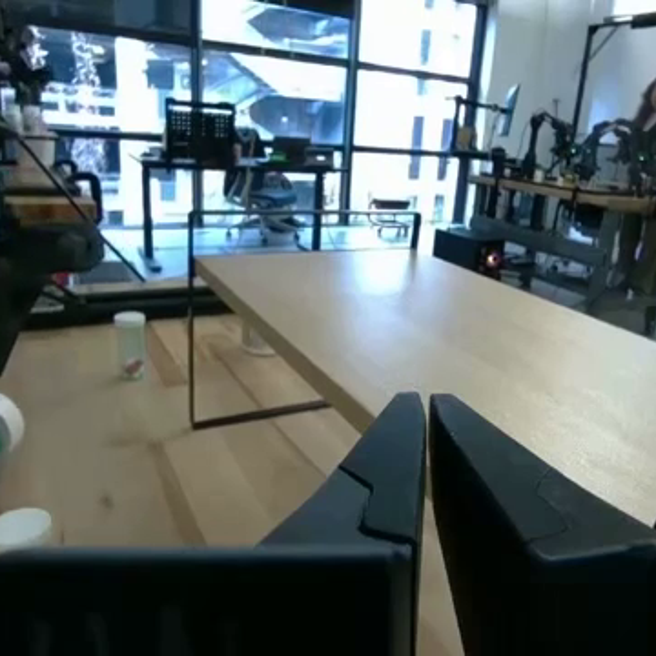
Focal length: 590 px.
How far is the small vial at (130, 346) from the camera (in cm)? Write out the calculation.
Physical size: about 6.4 cm
Edges: (130, 312), (130, 378)
Size in pixels = 378 - 312 = 66 px
Distance from the camera = focal length * physical size / size in pixels = 590 * 6.4 / 66 = 57.2 cm
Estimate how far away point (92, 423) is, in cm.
48.1
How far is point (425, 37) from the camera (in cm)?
441.2
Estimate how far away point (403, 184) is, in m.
4.73
